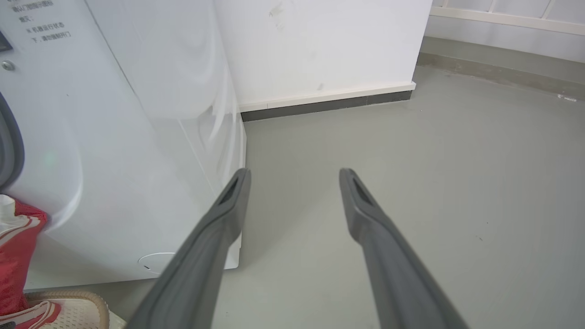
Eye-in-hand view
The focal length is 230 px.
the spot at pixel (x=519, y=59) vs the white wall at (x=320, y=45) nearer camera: the white wall at (x=320, y=45)
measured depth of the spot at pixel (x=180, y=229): 13.6 inches
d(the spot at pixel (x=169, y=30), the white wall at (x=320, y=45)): 22.7 inches
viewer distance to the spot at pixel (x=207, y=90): 16.9 inches
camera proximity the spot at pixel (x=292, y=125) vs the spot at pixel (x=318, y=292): the spot at pixel (x=318, y=292)
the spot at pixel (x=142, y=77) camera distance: 8.4 inches
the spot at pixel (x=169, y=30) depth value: 11.3 inches
